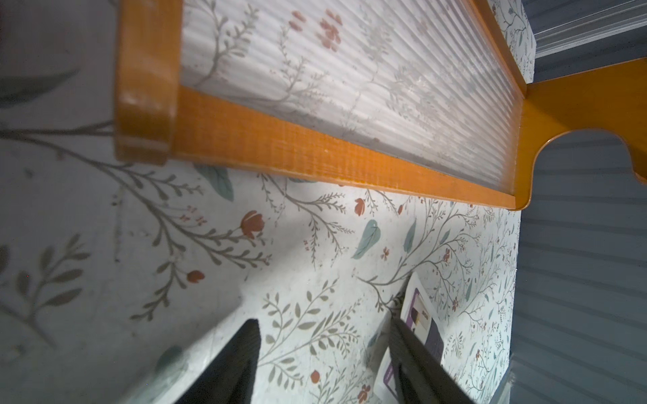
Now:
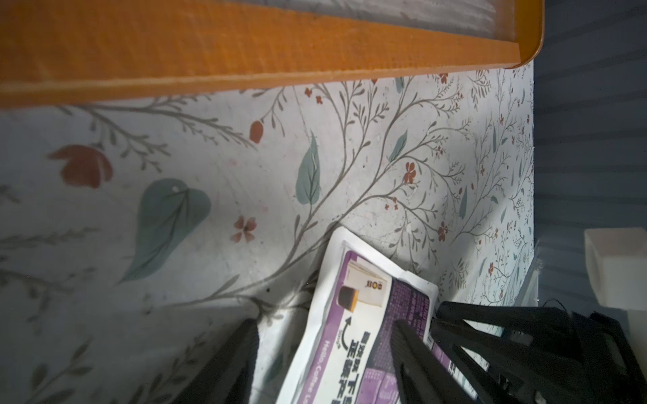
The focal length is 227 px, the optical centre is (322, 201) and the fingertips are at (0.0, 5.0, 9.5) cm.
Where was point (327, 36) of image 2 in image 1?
[445, 182]
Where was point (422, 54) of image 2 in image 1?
[473, 195]
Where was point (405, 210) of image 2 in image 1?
[440, 278]
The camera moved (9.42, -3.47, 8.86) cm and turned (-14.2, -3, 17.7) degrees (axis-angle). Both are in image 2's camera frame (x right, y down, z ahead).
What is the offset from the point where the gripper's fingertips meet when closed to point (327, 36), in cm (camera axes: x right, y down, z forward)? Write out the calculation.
In image 1: (445, 182)
Lens distortion: small
Corrected for the turn = (445, 182) rotated by (14.2, 3, -17.7) degrees = (449, 79)
Shift in x = 449 - 327 = 122 px
Pixels from centre = 449 - 322 = 127 px
Depth = (focal length · move right - pixels from centre · move ahead) / shift = (227 · 9.42 - 127 · 8.86) / 122 = (2138.34 - 1125.22) / 122 = 1013.12 / 122 = 8.3 cm
Right of the camera ≈ 0.2 cm
Down from the camera ≈ -5.7 cm
Offset = (right, down, depth) - fingertips = (0.2, -5.7, 8.3) - (0.0, 5.0, 9.5) = (0.2, -10.7, -1.2) cm
Between the fingers? no
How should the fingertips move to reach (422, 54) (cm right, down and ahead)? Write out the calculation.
In image 1: (473, 195)
Lens distortion: small
Corrected for the turn = (473, 195) rotated by (14.2, 3, -17.7) degrees = (482, 83)
Shift in x = 482 - 422 = 60 px
Pixels from centre = 482 - 322 = 160 px
Depth = (focal length · move right - pixels from centre · move ahead) / shift = (227 · 9.42 - 160 · 8.86) / 60 = (2138.34 - 1417.6) / 60 = 720.74 / 60 = 12.0 cm
Right of the camera ≈ 5.3 cm
Down from the camera ≈ -7.3 cm
Offset = (right, down, depth) - fingertips = (5.3, -7.3, 12.0) - (0.0, 5.0, 9.5) = (5.3, -12.3, 2.5) cm
Between the fingers? no
